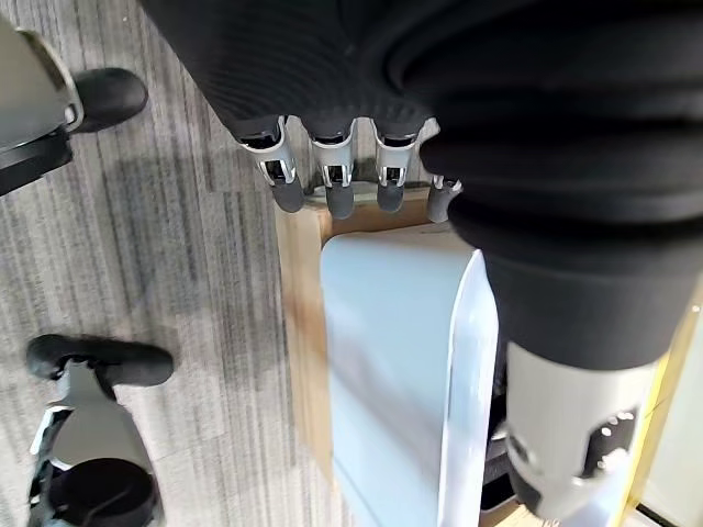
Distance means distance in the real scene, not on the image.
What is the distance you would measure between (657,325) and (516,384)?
0.093 ft

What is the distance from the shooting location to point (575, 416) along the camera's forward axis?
0.07 metres

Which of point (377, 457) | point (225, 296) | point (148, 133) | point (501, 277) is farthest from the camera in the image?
point (225, 296)

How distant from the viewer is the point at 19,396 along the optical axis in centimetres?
49.5

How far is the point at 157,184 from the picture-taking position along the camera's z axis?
50.8 centimetres

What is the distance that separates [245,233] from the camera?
0.58m

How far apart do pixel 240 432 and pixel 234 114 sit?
686 millimetres

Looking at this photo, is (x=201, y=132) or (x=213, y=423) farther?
(x=213, y=423)

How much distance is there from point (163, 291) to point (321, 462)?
38.9 centimetres

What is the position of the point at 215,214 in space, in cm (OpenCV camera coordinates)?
(-23.0, -11.0, 55.1)

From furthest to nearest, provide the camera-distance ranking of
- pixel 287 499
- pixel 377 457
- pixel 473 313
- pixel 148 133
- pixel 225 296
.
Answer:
pixel 287 499
pixel 225 296
pixel 148 133
pixel 377 457
pixel 473 313

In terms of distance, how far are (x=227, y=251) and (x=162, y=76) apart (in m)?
0.26

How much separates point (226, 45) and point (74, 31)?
1.820ft

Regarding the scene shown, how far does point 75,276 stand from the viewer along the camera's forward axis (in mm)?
494

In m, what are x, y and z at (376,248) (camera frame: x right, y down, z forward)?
(0.016, -0.033, 0.327)

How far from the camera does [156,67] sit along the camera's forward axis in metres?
0.47

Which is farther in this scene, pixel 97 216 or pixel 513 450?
pixel 97 216

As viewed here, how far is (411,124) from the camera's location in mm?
115

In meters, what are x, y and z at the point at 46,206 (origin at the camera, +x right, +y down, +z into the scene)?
(-0.419, -0.103, 0.461)

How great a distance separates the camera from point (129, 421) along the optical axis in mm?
321

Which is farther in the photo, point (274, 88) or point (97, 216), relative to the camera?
point (97, 216)

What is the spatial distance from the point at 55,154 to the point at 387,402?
312 mm

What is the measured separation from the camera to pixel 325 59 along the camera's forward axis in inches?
2.58
